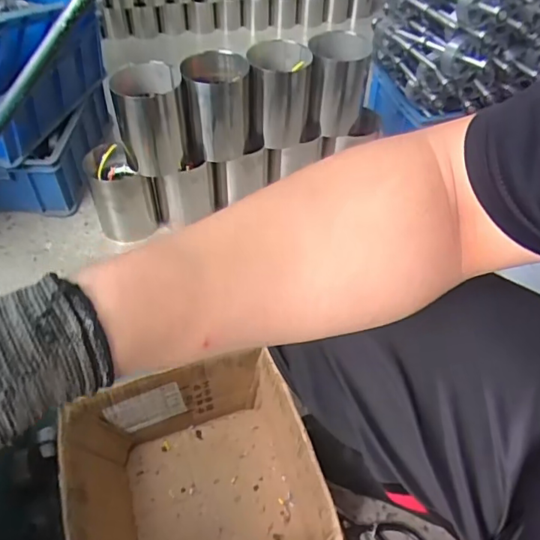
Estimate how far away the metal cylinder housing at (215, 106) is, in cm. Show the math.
Edge pixels: (214, 50), (216, 163)
True size ≈ 21.0 cm
Size in pixels = √((216 - 214)² + (163 - 50)²) = 113 px
Focal length ≈ 520 px
Depth = focal length · true size / size in pixels = 520 · 21.0 / 113 = 96.6 cm
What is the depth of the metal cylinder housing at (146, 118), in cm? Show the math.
Edge pixels: (137, 63), (162, 177)
True size ≈ 20.6 cm
Size in pixels = √((162 - 137)² + (177 - 63)²) = 117 px
Depth = focal length · true size / size in pixels = 520 · 20.6 / 117 = 91.6 cm
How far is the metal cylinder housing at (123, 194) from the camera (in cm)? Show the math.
Edge pixels: (105, 143), (135, 242)
True size ≈ 20.6 cm
Size in pixels = √((135 - 105)² + (242 - 143)²) = 103 px
Depth = focal length · true size / size in pixels = 520 · 20.6 / 103 = 104.0 cm
